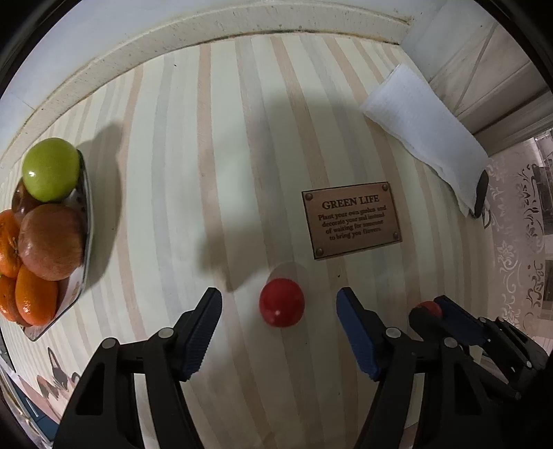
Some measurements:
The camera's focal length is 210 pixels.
The small red tomato seen at 281,298 is at a depth of 120 mm.
A grasp on the small red tomato seen at 281,298 requires a jaw opening of about 27 mm.
